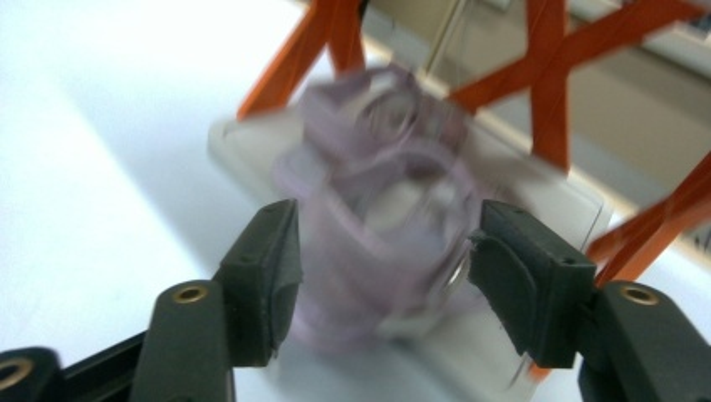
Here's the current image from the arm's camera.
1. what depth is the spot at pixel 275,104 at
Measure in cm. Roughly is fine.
~27 cm
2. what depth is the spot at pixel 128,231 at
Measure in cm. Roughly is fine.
~18 cm
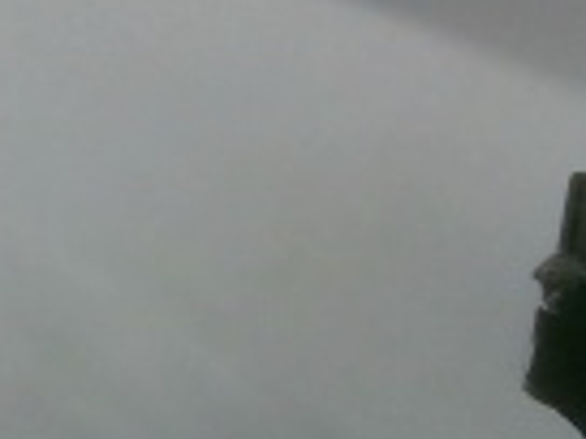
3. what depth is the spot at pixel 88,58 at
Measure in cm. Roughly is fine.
~18 cm
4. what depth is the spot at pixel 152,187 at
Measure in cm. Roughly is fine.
~17 cm
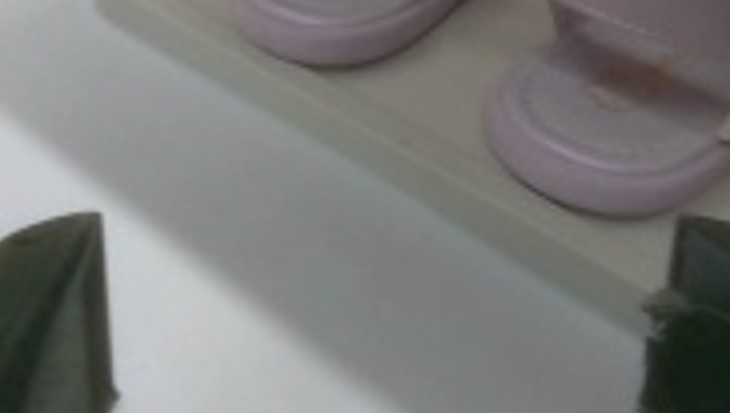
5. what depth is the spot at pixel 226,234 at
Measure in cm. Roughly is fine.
~21 cm
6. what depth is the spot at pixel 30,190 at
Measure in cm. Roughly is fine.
~21 cm
